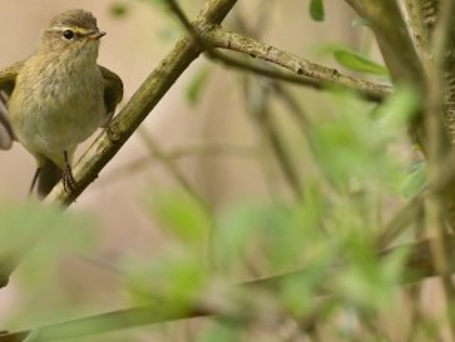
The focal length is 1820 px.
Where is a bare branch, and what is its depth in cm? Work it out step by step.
Location: (293, 63)
Endpoints: (204, 31), (385, 94)
Apparent span = √((385 - 204)² + (94 - 31)²) = 192 px
Actual span ≈ 10.1 cm
Distance from the camera = focal length · actual span / apparent span = 1820 · 10.1 / 192 = 95.7 cm
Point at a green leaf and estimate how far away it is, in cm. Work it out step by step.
Location: (183, 217)
Endpoints: (156, 195), (207, 237)
Apparent span = √((207 - 156)² + (237 - 195)²) = 66 px
Actual span ≈ 2.7 cm
Distance from the camera = focal length · actual span / apparent span = 1820 · 2.7 / 66 = 74.5 cm
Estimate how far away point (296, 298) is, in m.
0.728
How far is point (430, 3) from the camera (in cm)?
90.5
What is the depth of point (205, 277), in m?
0.737
